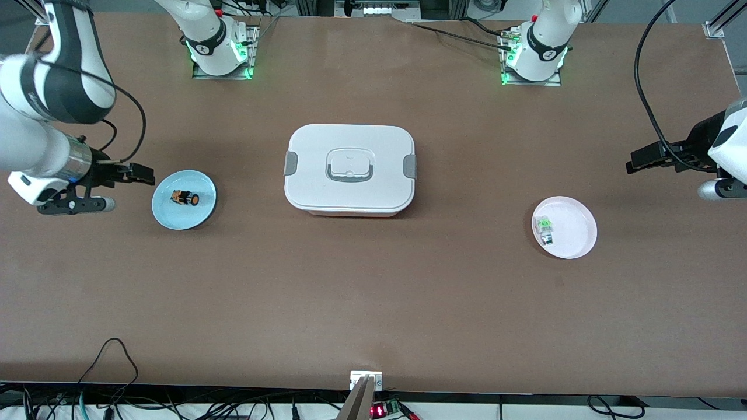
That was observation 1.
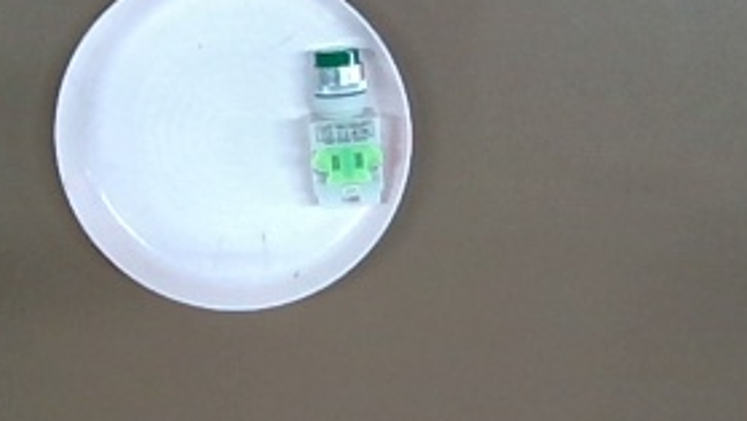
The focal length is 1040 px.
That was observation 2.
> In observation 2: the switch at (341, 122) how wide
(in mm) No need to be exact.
36 millimetres
